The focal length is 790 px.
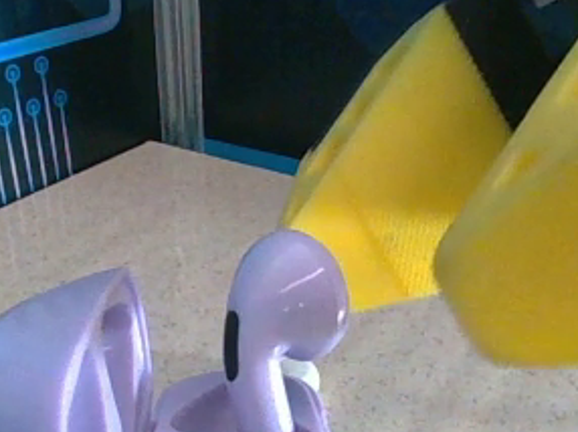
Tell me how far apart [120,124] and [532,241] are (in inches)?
33.63

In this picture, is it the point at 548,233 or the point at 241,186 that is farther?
the point at 241,186

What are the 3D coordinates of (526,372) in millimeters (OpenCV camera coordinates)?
(166, 110, 558)

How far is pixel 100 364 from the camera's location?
0.078 meters

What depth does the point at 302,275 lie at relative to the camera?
0.084 m

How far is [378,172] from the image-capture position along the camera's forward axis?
14.6 centimetres

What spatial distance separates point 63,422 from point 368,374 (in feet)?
1.604

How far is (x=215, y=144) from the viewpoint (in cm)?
96.6

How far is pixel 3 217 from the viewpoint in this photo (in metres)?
0.753

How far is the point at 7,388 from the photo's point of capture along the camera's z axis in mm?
64

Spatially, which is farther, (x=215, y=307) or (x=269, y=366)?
(x=215, y=307)

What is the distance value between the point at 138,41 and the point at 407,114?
31.00 inches

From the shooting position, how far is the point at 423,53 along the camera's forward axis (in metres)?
0.151

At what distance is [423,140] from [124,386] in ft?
0.275

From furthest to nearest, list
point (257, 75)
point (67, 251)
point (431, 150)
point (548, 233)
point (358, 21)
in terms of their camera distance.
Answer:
point (257, 75) > point (358, 21) > point (67, 251) > point (431, 150) > point (548, 233)

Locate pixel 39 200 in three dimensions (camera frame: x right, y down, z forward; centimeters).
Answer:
(-25.4, -1.5, 78.8)

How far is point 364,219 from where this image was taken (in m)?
0.145

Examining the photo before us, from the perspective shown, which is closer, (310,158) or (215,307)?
(310,158)

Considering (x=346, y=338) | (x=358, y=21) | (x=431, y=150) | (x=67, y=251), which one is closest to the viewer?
(x=431, y=150)

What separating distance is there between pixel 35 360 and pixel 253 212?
2.296 feet

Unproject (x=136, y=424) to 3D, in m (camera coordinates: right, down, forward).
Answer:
(-0.017, 0.023, 0.085)

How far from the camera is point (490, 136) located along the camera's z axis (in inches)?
6.09

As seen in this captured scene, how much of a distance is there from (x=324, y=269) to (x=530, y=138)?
0.026 m
